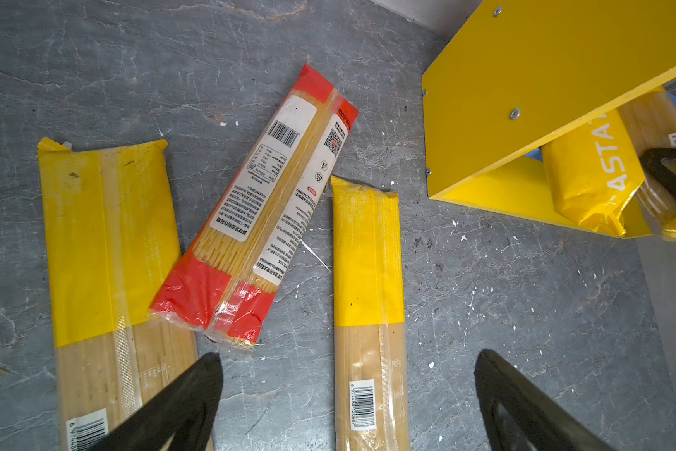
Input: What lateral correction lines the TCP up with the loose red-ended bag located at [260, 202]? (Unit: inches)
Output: left 3.3 inches
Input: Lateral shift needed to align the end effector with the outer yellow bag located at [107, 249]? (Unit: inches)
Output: left 7.3 inches
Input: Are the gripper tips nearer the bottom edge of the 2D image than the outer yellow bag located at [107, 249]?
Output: yes
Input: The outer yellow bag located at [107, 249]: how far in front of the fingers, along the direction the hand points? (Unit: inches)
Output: ~4.4 inches
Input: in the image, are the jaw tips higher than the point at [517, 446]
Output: yes
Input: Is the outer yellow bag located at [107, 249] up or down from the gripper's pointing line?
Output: down
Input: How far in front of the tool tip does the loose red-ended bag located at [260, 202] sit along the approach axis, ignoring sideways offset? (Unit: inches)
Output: ~6.9 inches
